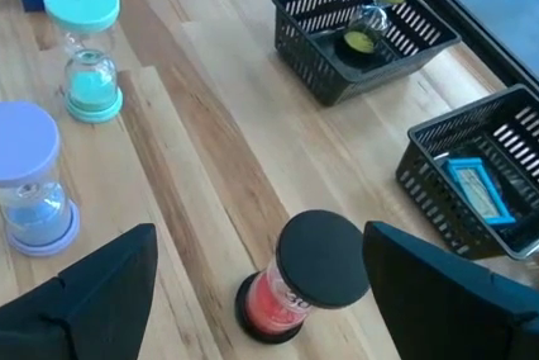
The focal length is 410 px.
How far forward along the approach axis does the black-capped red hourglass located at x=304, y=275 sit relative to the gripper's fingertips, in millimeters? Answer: 56 mm
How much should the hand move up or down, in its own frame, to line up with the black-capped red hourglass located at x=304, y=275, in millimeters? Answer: 53 mm down
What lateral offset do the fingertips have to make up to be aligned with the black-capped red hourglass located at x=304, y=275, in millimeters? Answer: 22 mm to the right
